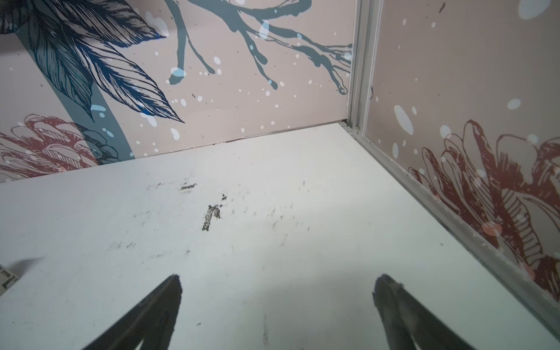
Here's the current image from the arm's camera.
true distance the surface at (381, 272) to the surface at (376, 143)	14 in
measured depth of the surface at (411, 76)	13 in
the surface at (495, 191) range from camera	9 in
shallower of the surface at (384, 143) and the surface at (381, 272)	the surface at (381, 272)
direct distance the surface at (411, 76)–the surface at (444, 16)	3 in
